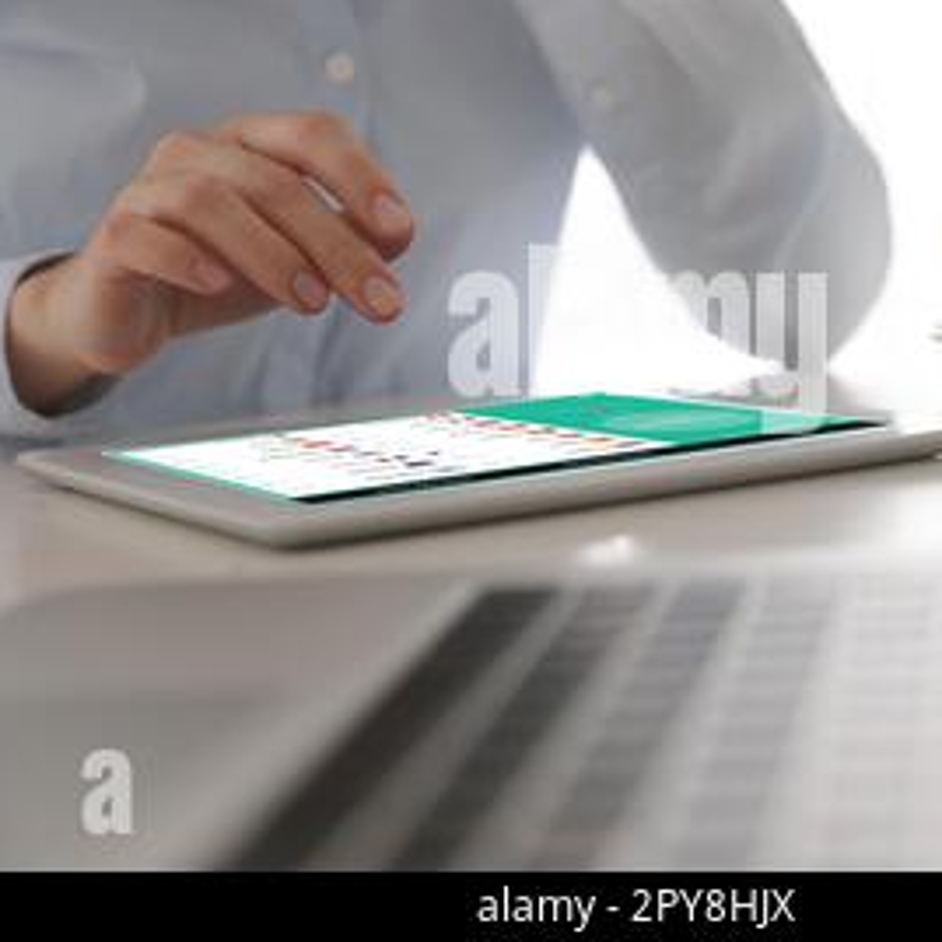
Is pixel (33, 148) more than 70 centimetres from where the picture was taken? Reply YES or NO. YES
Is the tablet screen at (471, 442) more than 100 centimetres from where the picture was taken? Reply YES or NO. NO
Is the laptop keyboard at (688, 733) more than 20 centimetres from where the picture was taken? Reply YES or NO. YES
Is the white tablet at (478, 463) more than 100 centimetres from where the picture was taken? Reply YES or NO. NO
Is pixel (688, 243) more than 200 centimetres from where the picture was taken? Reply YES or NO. NO
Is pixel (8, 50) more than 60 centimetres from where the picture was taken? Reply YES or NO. YES
